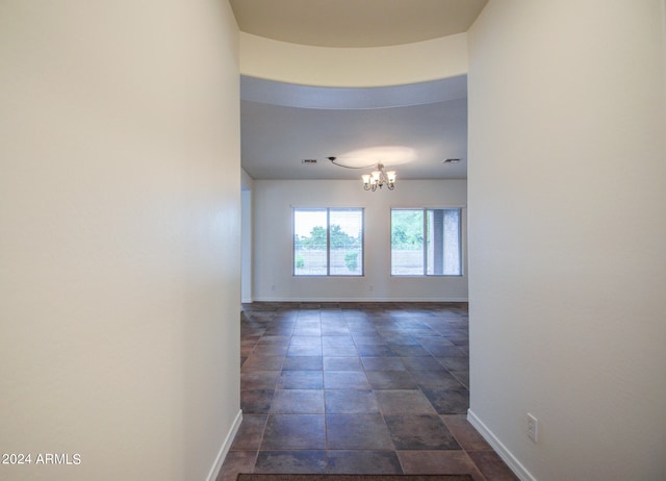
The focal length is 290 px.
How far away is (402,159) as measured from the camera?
5.10 metres

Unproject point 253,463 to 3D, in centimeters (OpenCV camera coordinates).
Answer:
(-47, 132, 170)

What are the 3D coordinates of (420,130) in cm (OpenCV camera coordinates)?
(116, -144, 377)

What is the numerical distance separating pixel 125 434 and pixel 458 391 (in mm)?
2607

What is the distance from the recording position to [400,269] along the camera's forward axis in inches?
265

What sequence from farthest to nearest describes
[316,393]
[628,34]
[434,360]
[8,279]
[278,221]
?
[278,221] > [434,360] > [316,393] > [628,34] > [8,279]

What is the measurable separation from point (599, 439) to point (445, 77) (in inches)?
89.5

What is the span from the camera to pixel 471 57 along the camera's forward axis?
2.07m

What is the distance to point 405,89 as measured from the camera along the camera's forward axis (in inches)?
90.0

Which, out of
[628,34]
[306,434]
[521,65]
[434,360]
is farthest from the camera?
[434,360]

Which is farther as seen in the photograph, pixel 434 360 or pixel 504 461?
pixel 434 360

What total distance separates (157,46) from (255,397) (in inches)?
98.5

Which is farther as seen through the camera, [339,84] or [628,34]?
[339,84]

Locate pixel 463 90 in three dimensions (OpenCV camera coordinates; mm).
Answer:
(1057, -1217, 2318)

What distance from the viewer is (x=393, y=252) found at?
6.71 meters

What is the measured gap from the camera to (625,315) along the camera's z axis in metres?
1.04

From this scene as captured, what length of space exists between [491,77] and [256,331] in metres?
4.20

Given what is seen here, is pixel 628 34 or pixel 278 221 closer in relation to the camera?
pixel 628 34

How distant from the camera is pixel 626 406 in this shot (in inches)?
40.6

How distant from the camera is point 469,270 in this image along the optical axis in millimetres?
2152

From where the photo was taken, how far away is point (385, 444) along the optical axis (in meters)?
1.88

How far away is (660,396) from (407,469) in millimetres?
1271

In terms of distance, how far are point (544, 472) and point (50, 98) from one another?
2314 millimetres
